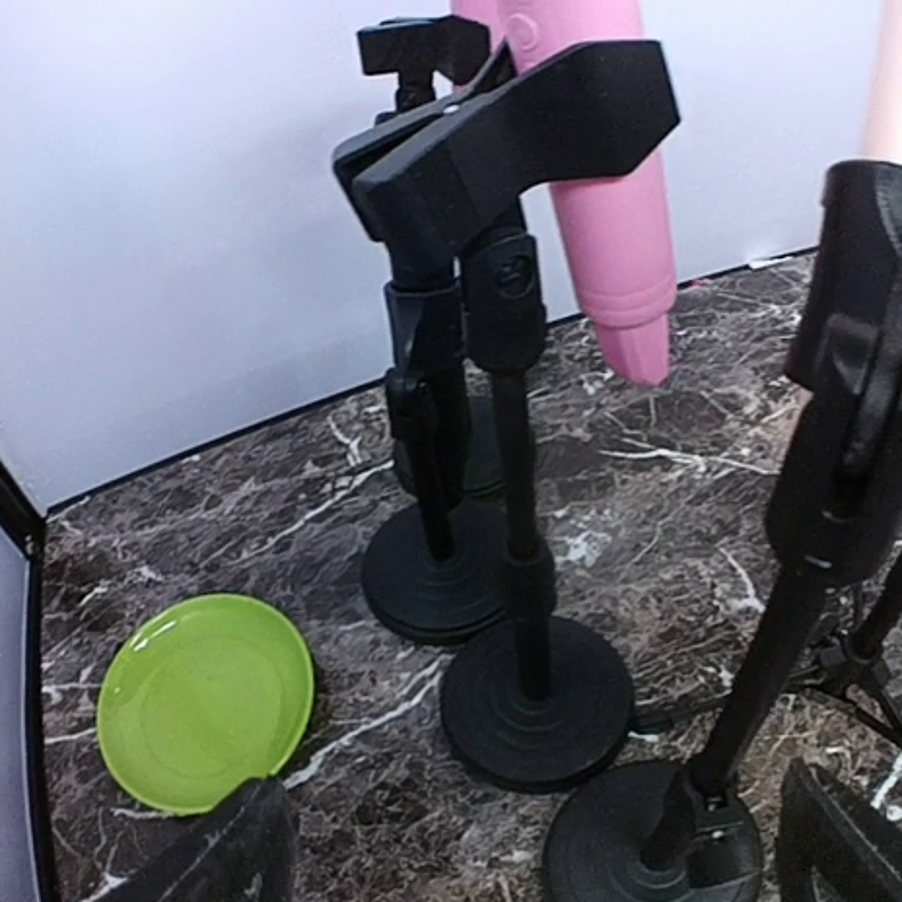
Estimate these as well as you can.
Query: The gripper must shift which way to line up with the pink microphone at pixel x=611, y=220, left or right? Answer in a sentence.
Result: In this image, the pink microphone at pixel x=611, y=220 sits on the gripper's right.
Query: Would the pink microphone at pixel x=611, y=220 remain out ahead of the end effector after it moves 8 cm forward? (yes/no)
Result: yes
Query: State the lateral offset of the green plate at pixel x=210, y=691 with respect to the gripper tips. Answer in a sentence.
Result: Lining my fingers up with the green plate at pixel x=210, y=691 takes a sideways move of 19.4 cm to the left.
